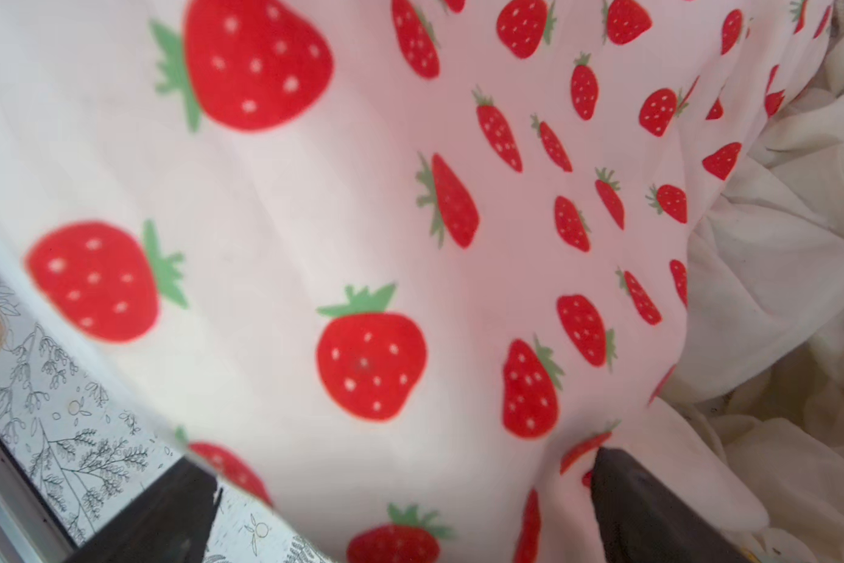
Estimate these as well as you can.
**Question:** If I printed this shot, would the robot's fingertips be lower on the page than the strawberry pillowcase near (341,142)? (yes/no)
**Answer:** yes

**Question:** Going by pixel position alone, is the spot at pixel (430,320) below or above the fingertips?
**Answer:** above

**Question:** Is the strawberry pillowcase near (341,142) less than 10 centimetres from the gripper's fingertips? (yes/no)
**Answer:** yes

